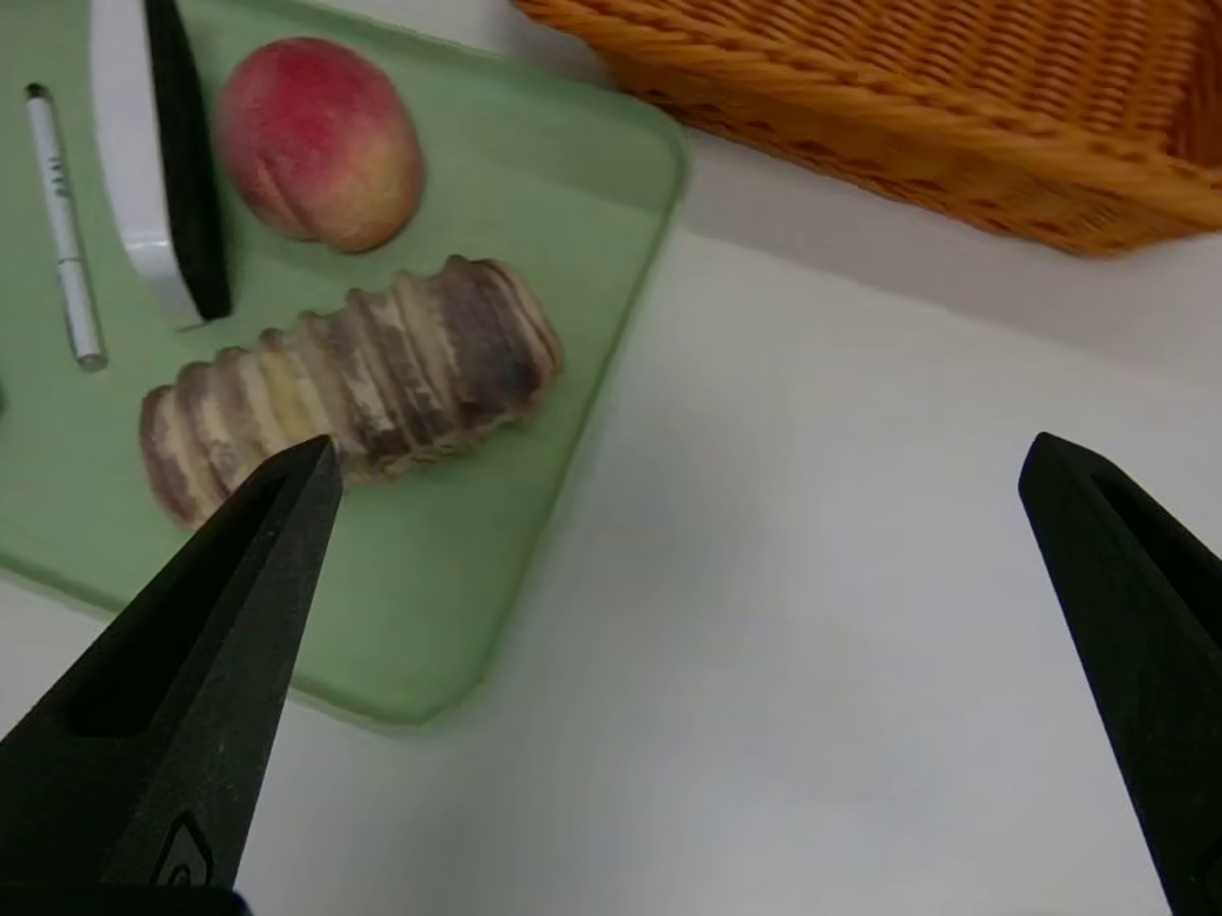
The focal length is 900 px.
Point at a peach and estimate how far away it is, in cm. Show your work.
Pixel: (317, 138)
Endpoints: (240, 195), (400, 97)
Size in pixels = sqrt((400 - 240)**2 + (195 - 97)**2) = 188 px
Actual size ~ 6.8 cm
Distance from the camera = focal length * actual size / size in pixels = 900 * 6.8 / 188 = 32.6 cm
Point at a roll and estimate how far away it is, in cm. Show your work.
Pixel: (359, 373)
Endpoints: (144, 464), (549, 322)
Size in pixels = sqrt((549 - 144)**2 + (464 - 322)**2) = 429 px
Actual size ~ 14.8 cm
Distance from the camera = focal length * actual size / size in pixels = 900 * 14.8 / 429 = 31.0 cm
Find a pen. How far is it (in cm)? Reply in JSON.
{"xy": [62, 222], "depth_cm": 36.5}
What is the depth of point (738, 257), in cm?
36.1
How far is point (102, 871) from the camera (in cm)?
6.0
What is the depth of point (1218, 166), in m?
0.328
